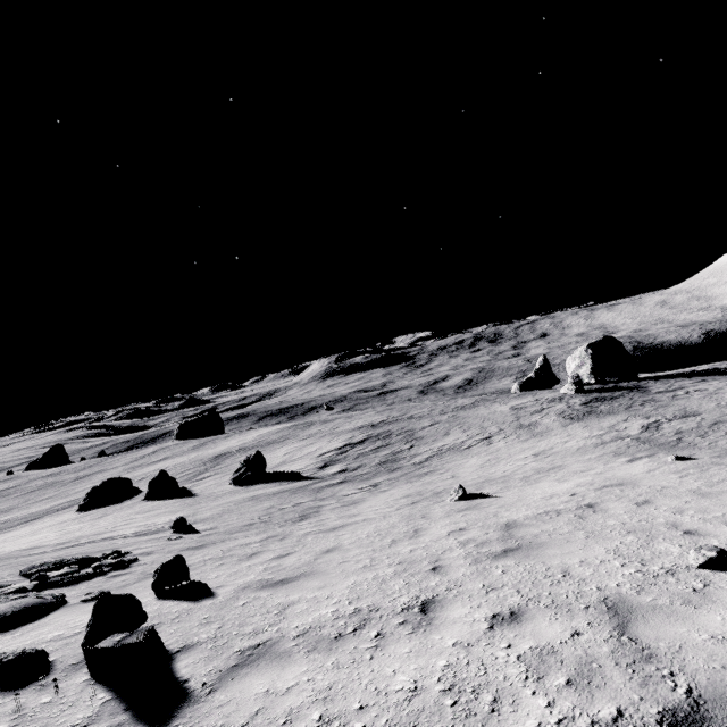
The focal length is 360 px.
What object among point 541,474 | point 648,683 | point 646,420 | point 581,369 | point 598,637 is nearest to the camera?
point 648,683

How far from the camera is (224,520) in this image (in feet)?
50.2

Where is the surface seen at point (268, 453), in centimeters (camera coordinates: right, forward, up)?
(-1039, 3981, -989)

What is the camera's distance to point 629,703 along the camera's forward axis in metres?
2.65

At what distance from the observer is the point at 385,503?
45.4 feet

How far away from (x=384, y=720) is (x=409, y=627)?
1514 mm

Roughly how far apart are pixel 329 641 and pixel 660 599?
12.3 feet

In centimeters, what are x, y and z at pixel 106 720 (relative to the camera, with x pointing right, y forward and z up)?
(-241, 340, -335)

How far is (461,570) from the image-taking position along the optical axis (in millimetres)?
5891

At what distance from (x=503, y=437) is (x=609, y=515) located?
56.4ft

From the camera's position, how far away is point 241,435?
2724 inches

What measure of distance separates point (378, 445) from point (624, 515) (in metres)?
24.0

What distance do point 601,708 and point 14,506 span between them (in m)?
72.6

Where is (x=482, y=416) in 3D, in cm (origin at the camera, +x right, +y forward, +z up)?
(1117, 3422, -497)

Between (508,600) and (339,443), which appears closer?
(508,600)

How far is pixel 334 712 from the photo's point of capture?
10.0ft

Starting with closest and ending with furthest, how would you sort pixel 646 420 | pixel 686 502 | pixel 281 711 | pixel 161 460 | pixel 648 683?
pixel 648 683 < pixel 281 711 < pixel 686 502 < pixel 646 420 < pixel 161 460

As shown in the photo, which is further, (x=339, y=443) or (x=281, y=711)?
(x=339, y=443)

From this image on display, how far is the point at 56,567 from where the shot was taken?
9.87 m

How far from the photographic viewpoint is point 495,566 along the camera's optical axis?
19.2ft

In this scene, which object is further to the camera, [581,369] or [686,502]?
[581,369]

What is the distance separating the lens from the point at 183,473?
42.5 metres

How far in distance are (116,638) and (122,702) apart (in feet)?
5.67
